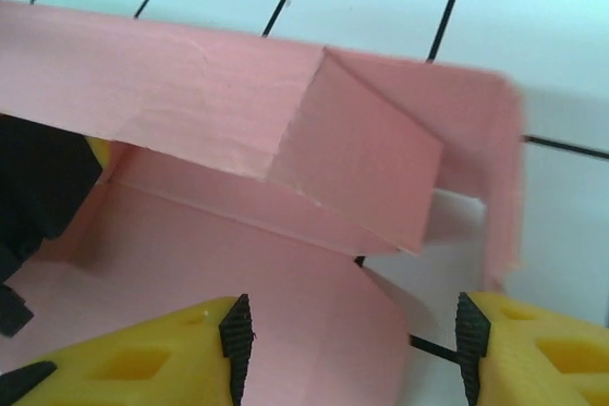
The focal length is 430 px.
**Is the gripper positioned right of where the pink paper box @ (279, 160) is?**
Yes.

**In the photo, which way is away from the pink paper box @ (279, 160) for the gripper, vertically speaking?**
Down.

